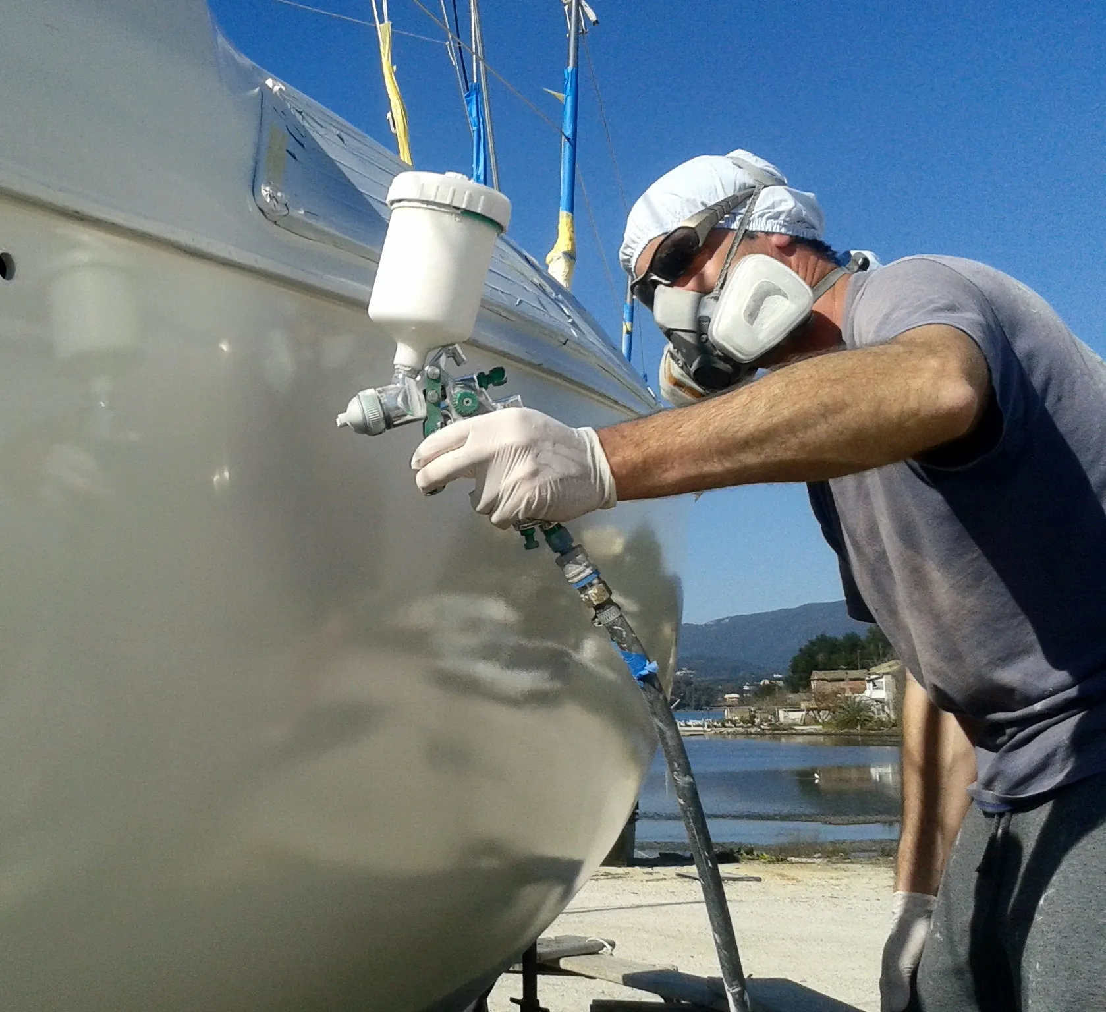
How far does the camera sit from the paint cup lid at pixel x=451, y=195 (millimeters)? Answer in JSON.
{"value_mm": 1354}
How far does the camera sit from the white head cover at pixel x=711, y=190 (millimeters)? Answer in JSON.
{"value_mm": 1794}
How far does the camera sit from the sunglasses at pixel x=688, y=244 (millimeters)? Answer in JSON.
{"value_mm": 1772}
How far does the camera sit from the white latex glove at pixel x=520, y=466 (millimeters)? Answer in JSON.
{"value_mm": 1385}
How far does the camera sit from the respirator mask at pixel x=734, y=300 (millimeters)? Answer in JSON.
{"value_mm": 1661}
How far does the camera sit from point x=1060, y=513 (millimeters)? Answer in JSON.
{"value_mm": 1578}
